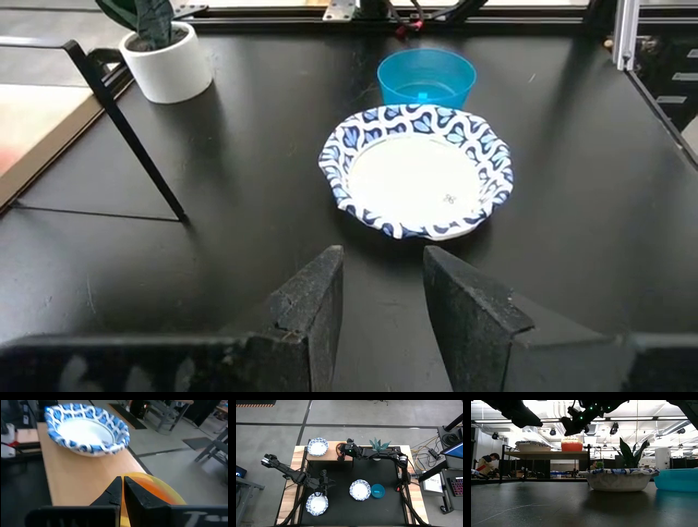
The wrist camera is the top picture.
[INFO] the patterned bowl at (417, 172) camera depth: 37 centimetres.
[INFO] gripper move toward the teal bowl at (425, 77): 9 centimetres right, 5 centimetres up, 41 centimetres forward.
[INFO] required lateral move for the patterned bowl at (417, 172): Right.
